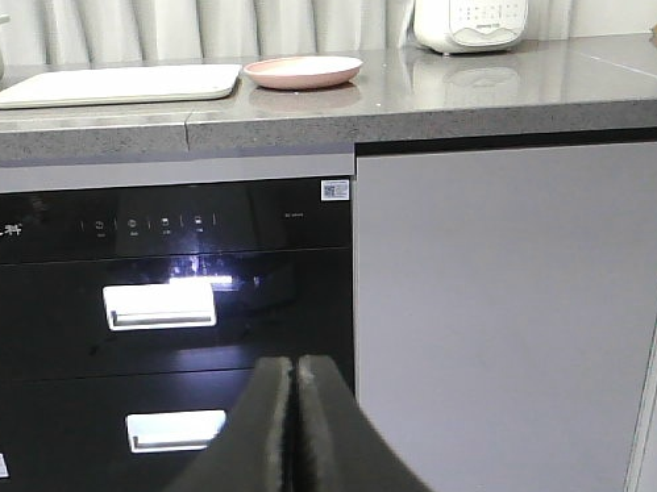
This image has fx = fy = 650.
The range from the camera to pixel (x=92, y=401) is 1.062 m.
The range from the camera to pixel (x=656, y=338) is 1.049 m.
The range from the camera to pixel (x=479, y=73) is 1.125 m.
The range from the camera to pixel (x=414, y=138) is 0.892 m.
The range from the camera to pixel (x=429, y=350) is 1.048 m.
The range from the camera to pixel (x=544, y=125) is 0.893 m.
